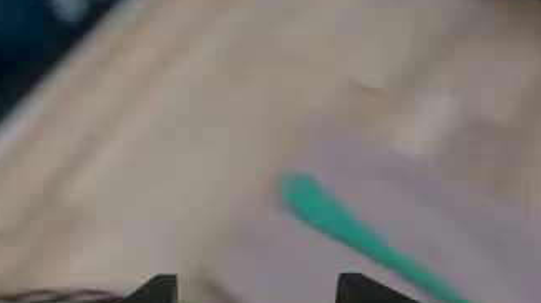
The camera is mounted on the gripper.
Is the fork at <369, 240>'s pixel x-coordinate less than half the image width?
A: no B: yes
A
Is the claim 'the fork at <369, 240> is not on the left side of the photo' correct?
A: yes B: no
A
